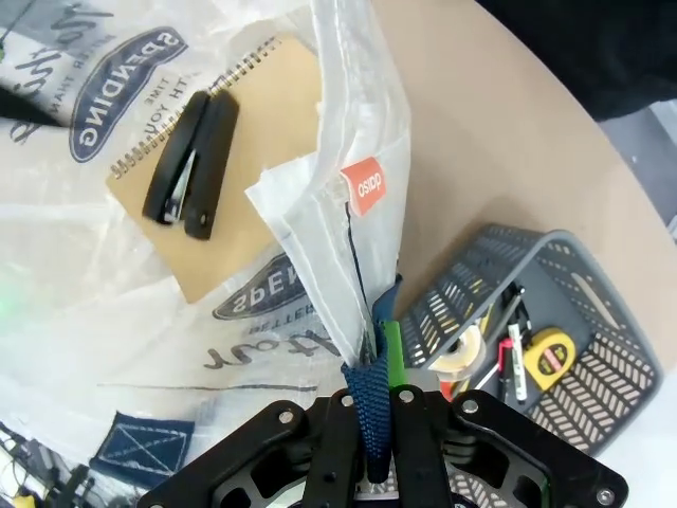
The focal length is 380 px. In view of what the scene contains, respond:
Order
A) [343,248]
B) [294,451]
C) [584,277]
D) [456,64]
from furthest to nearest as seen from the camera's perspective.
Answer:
[456,64] > [584,277] > [343,248] > [294,451]

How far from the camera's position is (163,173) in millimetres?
246

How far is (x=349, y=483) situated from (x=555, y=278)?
1.108ft

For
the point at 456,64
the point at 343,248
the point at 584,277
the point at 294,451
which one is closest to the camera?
the point at 294,451

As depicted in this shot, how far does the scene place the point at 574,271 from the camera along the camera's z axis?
0.272m

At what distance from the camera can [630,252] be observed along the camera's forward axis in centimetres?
37.0

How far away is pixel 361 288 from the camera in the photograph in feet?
0.401

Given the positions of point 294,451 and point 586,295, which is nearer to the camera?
point 294,451

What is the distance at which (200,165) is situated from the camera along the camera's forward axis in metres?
0.247

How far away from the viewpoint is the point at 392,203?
0.469 ft

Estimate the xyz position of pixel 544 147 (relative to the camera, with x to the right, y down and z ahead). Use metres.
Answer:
(0.211, -0.118, 0.346)

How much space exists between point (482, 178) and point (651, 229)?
24.7 centimetres

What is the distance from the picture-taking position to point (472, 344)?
0.346 metres

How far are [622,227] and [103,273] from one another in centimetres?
54.8

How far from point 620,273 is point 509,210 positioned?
0.587 feet

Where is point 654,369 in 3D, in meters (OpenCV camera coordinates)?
(0.286, 0.098, 0.255)

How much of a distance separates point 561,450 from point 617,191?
1.331 ft

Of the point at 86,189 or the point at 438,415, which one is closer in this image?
the point at 438,415

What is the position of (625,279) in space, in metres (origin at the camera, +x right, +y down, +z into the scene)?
(0.348, 0.022, 0.377)

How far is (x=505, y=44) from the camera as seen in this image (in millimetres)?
322

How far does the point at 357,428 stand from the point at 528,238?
0.216 meters

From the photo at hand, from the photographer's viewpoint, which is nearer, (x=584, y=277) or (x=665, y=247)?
(x=584, y=277)

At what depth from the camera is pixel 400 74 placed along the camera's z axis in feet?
1.088
